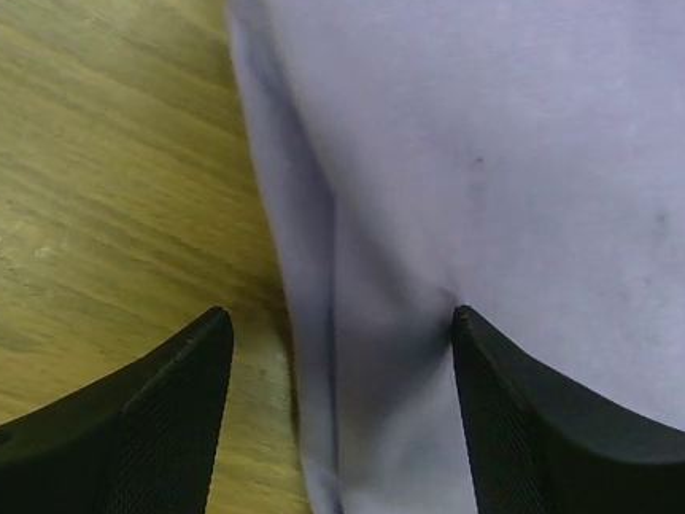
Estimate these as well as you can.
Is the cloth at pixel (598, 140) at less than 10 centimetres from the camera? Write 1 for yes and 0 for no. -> 0
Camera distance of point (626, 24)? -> 13.5 centimetres
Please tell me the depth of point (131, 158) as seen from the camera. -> 14.1 centimetres
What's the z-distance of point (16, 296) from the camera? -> 14.5 centimetres
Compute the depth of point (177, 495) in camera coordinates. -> 10.7 centimetres
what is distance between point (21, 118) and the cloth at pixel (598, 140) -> 12.8 centimetres
